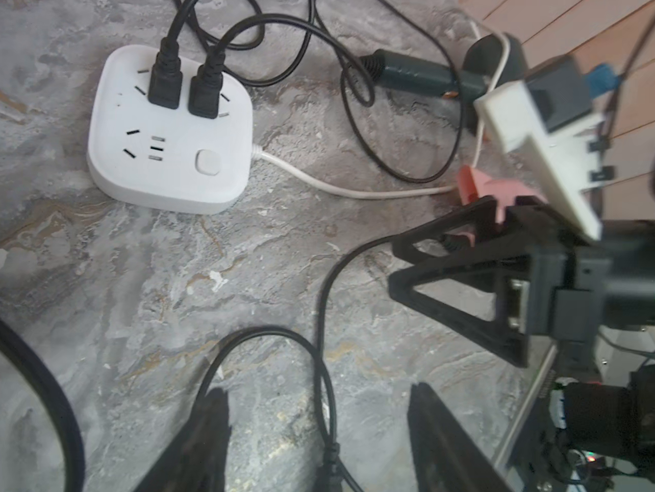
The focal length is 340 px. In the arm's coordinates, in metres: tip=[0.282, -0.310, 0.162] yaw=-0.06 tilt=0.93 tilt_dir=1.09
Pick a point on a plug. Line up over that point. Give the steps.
Plug: pixel (207, 81)
Where the gripper would land: (210, 366)
Offset right in the picture ≈ -0.028 m
Offset up in the picture ≈ 0.154 m
Picture right, in the arm's axes = (cos(yaw), sin(yaw)) = (cos(-0.06), sin(-0.06)) = (0.998, -0.060)
Picture up, in the arm's axes = (-sin(yaw), cos(yaw)) = (0.060, 0.998)
Move = offset right × picture right + offset up × picture up = -0.028 × (0.998, -0.060) + 0.154 × (0.060, 0.998) = (-0.019, 0.155) m
Goal = tip + move = (0.282, -0.310) + (-0.019, 0.155) = (0.263, -0.155) m
Length of the move = √((-0.019)² + 0.155²) = 0.156 m
Lined up before moving (within 0.02 m)? 0.156 ≥ 0.02, so no
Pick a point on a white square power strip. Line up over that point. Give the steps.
White square power strip: pixel (170, 160)
Where the gripper would land: (210, 366)
Offset right in the picture ≈ -0.041 m
Offset up in the picture ≈ 0.112 m
Picture right, in the arm's axes = (cos(yaw), sin(yaw)) = (cos(-0.06), sin(-0.06)) = (0.998, -0.060)
Picture up, in the arm's axes = (-sin(yaw), cos(yaw)) = (0.060, 0.998)
Move = offset right × picture right + offset up × picture up = -0.041 × (0.998, -0.060) + 0.112 × (0.060, 0.998) = (-0.034, 0.114) m
Goal = tip + move = (0.282, -0.310) + (-0.034, 0.114) = (0.248, -0.196) m
Length of the move = √((-0.034)² + 0.114²) = 0.119 m
Lined up before moving (within 0.02 m)? 0.119 ≥ 0.02, so no
